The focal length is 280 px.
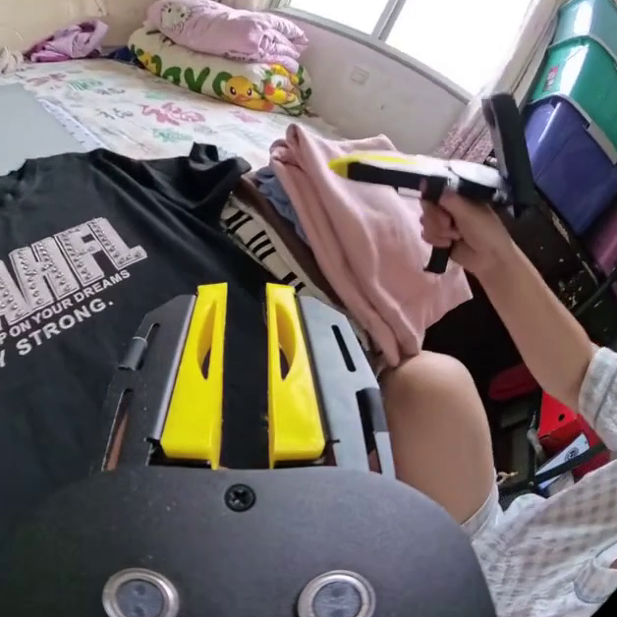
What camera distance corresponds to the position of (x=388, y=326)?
1.445 feet

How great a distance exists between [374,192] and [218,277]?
30.0cm

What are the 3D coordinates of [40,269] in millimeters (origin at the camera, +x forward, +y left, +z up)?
(236, 334, 41)

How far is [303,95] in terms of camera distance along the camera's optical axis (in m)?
1.366

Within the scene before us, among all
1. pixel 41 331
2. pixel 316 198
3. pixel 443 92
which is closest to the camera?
pixel 41 331

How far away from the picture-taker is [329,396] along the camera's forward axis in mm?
79

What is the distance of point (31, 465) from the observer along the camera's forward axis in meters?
0.140

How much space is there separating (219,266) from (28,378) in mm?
290

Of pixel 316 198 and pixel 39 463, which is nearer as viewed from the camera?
pixel 39 463

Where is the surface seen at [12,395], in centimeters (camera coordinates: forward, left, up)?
(15.7, 27.8, -9.8)

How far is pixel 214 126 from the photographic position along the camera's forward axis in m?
0.745

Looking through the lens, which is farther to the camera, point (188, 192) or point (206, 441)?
point (188, 192)

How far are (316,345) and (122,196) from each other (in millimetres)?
451

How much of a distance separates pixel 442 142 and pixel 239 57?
113.0cm

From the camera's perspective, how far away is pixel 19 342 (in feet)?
0.605

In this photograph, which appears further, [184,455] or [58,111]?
[58,111]

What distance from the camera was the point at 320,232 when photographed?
44.7 cm

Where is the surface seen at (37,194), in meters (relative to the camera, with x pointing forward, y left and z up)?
(0.282, 0.443, 0.186)

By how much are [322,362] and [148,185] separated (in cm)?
50.2

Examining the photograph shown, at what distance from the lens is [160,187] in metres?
0.421

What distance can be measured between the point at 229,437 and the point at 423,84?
5.910ft

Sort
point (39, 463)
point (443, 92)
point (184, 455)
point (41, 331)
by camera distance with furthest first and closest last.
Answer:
point (443, 92) → point (41, 331) → point (39, 463) → point (184, 455)

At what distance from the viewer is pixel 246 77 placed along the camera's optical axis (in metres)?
0.922
